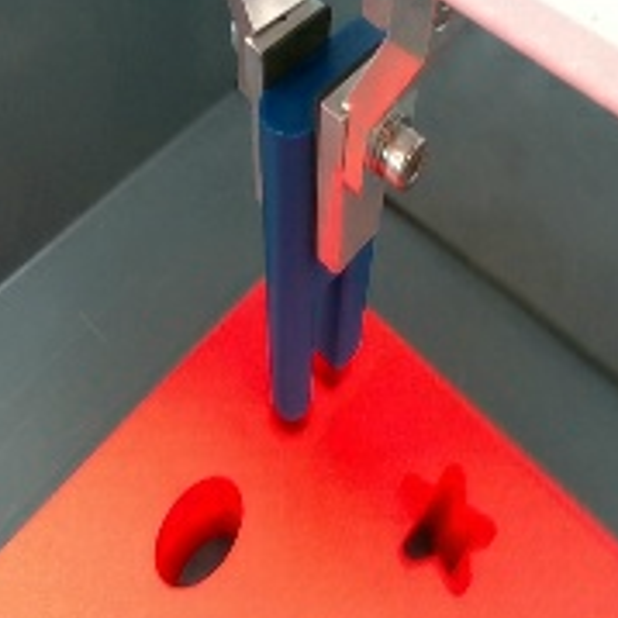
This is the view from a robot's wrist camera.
1. Need to know if the surface at column 160, row 126 is further from the camera than the surface at column 326, row 374. Return a boolean.
true
2. Compute the depth of the surface at column 298, row 616 in camera coordinates. [centimetres]
19.0
3. What's the distance from my viewpoint to the surface at column 315, row 422 (centimetres)?
22.7
